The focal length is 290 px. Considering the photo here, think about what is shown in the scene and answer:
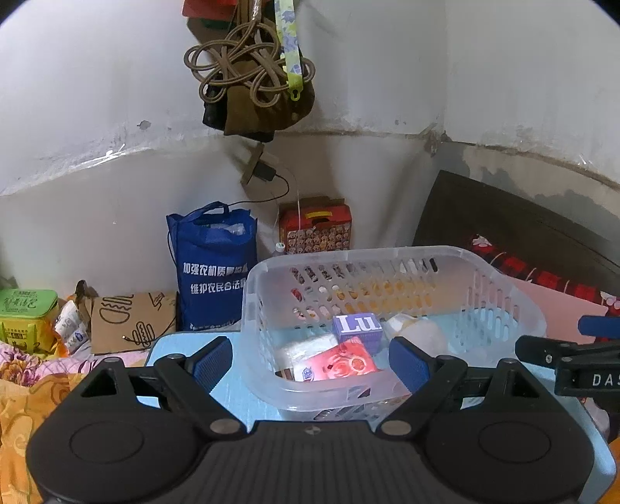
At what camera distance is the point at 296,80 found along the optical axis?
1.651 ft

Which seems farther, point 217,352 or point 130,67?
point 130,67

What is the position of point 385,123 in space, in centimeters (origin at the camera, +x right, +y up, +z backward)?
(27.6, 56.2, -93.8)

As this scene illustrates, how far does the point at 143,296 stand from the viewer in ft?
2.689

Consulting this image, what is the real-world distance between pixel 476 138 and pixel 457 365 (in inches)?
46.94

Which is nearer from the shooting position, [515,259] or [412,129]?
[515,259]

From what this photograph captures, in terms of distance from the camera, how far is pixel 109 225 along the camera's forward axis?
26.90 inches

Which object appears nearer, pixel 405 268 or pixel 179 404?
pixel 179 404

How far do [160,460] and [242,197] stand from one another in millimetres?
866

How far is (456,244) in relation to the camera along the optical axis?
41.26 inches

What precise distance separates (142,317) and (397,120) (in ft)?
3.670

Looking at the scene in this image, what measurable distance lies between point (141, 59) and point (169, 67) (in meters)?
0.090

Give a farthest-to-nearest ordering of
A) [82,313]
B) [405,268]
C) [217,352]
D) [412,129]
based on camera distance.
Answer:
1. [412,129]
2. [82,313]
3. [405,268]
4. [217,352]

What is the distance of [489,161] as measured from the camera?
2.987ft

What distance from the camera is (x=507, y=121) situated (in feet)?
2.554

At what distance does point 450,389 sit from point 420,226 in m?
1.242

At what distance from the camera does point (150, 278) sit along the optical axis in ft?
2.693

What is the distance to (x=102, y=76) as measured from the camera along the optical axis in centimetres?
48.0

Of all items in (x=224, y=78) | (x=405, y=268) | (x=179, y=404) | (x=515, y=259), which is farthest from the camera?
(x=515, y=259)

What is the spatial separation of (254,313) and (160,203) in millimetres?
675

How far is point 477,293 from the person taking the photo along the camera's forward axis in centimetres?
30.8

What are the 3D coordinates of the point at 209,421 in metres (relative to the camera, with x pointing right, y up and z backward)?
(-0.025, -0.035, -0.061)

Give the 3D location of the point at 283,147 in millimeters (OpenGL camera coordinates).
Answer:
(-83, 397, -831)
